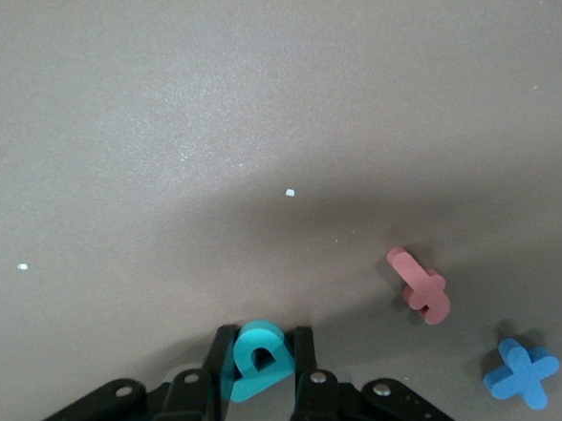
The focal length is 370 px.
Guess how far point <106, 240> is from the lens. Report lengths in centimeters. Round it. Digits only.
15
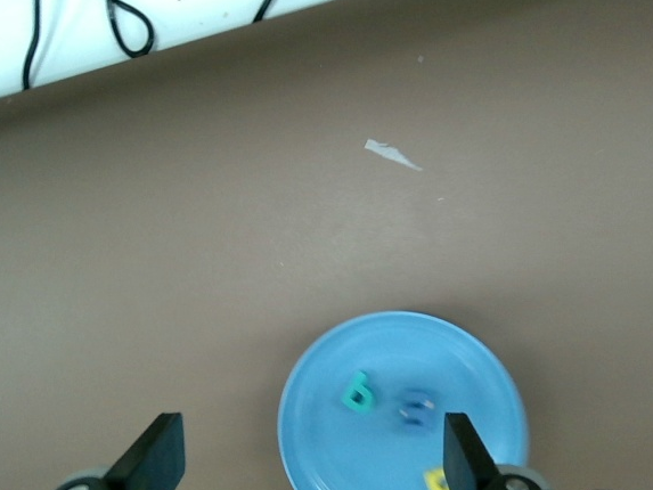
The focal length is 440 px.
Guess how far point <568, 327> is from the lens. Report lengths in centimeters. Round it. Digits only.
36
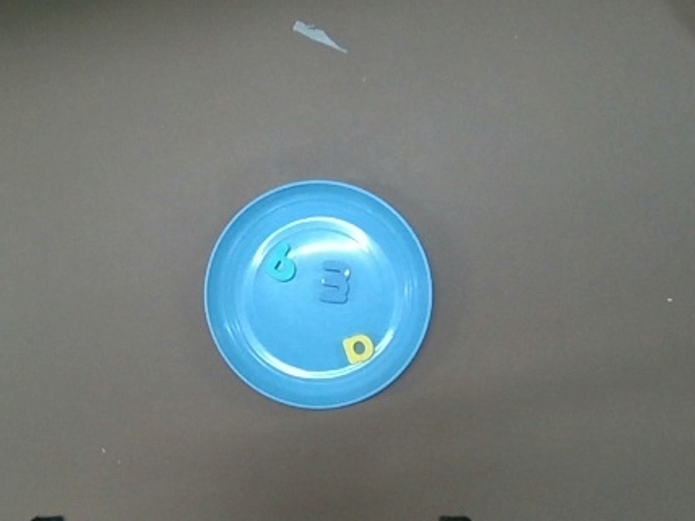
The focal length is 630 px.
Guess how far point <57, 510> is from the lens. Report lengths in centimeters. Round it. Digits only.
56
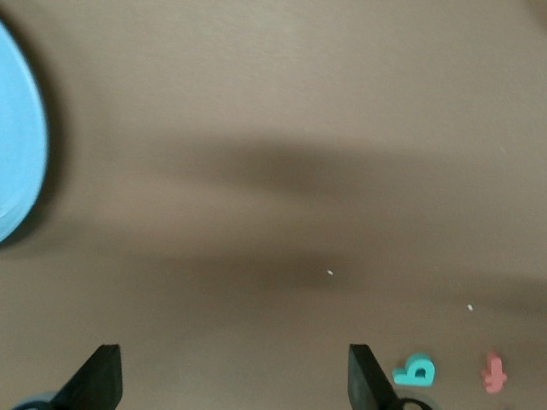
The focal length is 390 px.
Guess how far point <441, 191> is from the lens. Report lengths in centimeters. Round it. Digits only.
28
